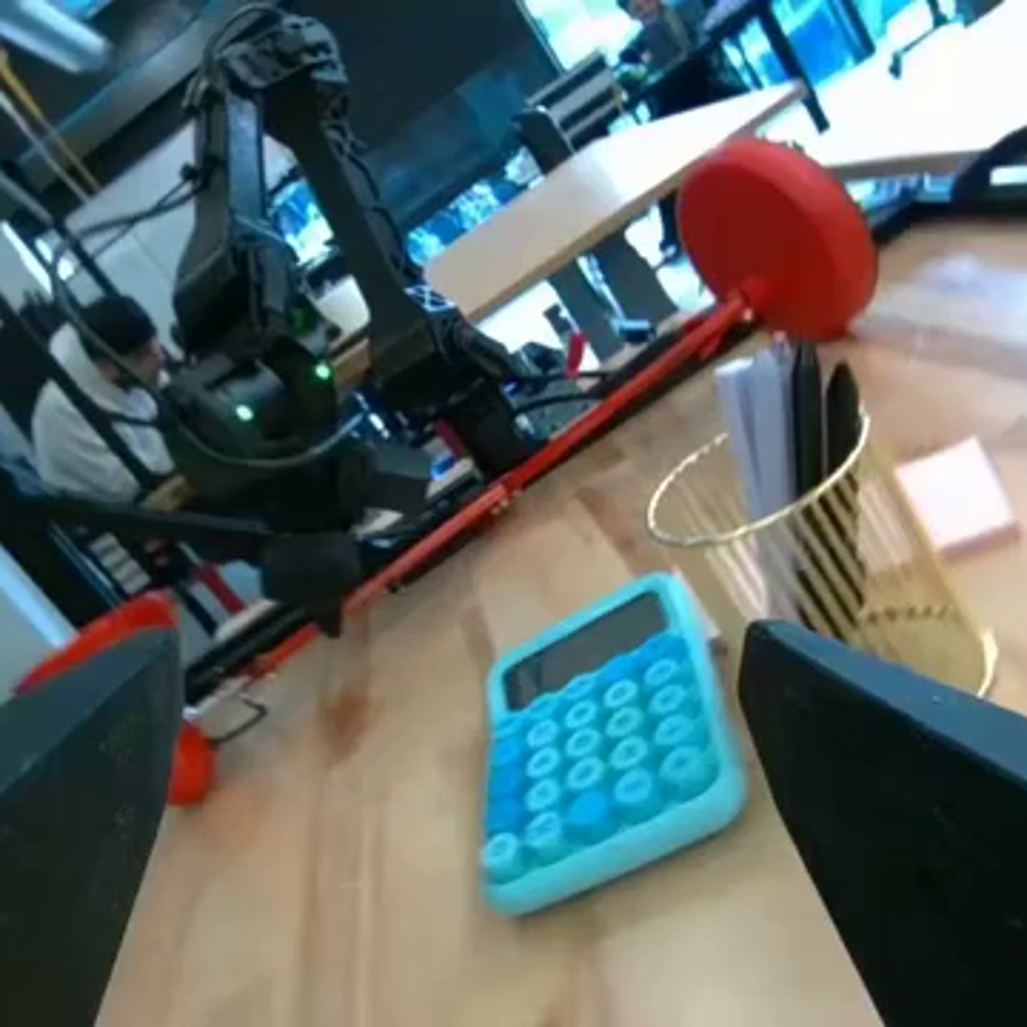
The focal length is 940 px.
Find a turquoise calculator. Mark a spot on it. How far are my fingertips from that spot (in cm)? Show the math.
Where the fingertips would meet: at (497, 670), depth ≈ 10.9 cm
Turquoise calculator: at (614, 743), depth ≈ 37.5 cm
Ahead = object depth − fingertip depth = 37.5 − 10.9 = 26.6 cm
Right of the fingertips ≈ 7.3 cm
Down from the fingertips ≈ 7.5 cm
Distance = √(ahead² + right² + down²) = √(26.6² + 7.3² + 7.5²) = 28.6 cm
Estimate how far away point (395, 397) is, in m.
0.725
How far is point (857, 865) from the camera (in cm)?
8.7
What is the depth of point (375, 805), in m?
0.499
